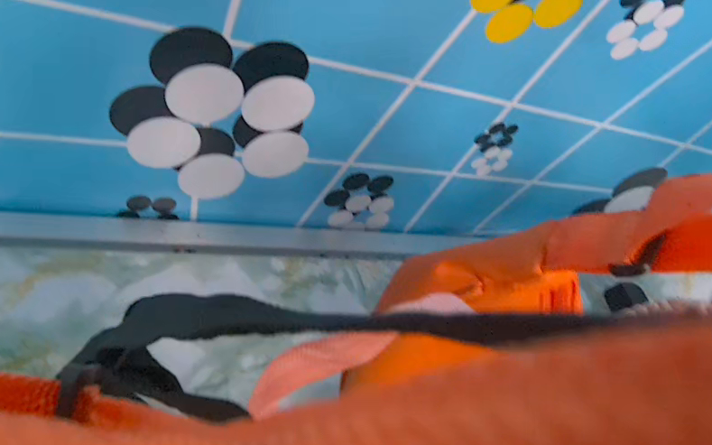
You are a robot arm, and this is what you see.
is the camera less than 200 millimetres away from the surface at column 39, row 219
(Y/N)
N.
The surface at column 65, row 165 or the surface at column 663, row 140, which one's closer?
Going with the surface at column 65, row 165.
Is the surface at column 177, row 8 out past 170 millimetres from the camera? (Y/N)
Y.
Distance of the surface at column 571, row 177 relative to the surface at column 39, row 219?
Somewhere around 503 millimetres.
Camera distance of the surface at column 110, row 303?
It's 437 millimetres away.
Compare the depth of the surface at column 406, row 134 and the surface at column 571, row 177. Which is farther?
My answer is the surface at column 571, row 177.
Not the pixel distance, the real one: how far is the surface at column 65, row 165 from the surface at column 177, row 8?
I'd say 161 millimetres.
